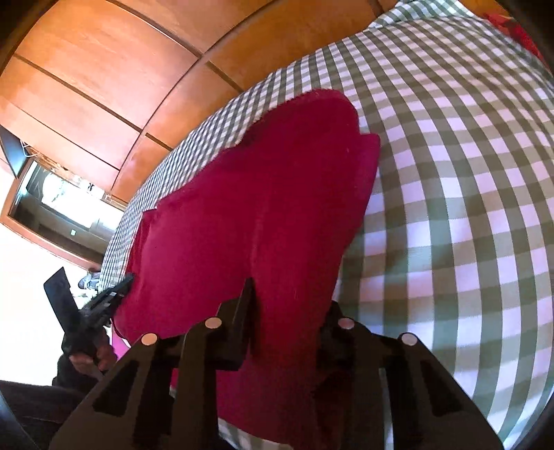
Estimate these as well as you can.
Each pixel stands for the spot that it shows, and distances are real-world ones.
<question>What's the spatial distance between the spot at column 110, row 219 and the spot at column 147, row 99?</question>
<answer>It comes to 286.5 cm.</answer>
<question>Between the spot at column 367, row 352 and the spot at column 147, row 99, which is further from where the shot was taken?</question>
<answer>the spot at column 147, row 99</answer>
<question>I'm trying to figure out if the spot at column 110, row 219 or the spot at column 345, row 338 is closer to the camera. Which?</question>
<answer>The spot at column 345, row 338 is closer.</answer>
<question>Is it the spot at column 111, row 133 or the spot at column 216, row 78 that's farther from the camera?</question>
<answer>My answer is the spot at column 111, row 133.</answer>
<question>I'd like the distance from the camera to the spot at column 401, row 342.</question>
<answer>About 6.5 cm from the camera.</answer>
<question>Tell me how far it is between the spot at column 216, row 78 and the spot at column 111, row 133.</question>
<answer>That's roughly 52.1 cm.</answer>
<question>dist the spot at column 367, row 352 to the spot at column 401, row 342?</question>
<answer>The distance is about 1.8 cm.</answer>
